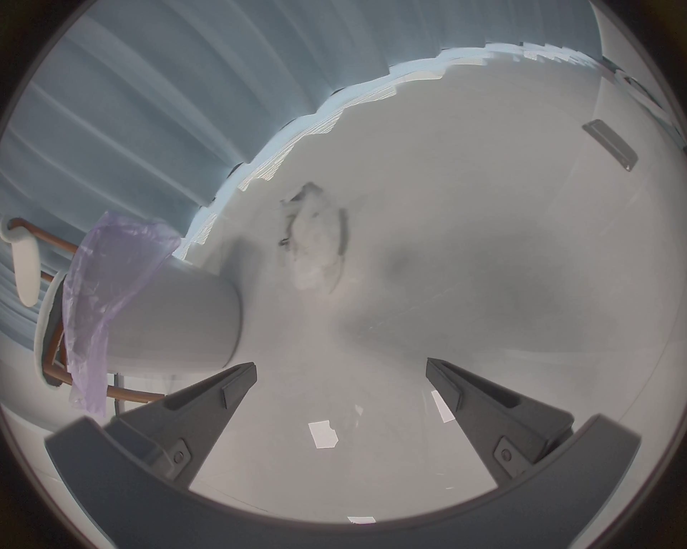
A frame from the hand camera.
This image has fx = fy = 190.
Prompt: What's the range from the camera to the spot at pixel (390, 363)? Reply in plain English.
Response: It's roughly 16.2 cm from the lens.

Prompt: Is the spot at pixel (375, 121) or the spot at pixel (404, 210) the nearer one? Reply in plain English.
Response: It's the spot at pixel (404, 210).

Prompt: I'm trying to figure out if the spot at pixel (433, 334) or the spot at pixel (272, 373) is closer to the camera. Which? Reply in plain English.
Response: The closer one is the spot at pixel (433, 334).

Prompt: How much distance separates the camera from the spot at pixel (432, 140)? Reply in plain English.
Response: I'd say 21.5 cm.

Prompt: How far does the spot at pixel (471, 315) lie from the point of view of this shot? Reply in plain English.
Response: Somewhere near 14.2 cm.

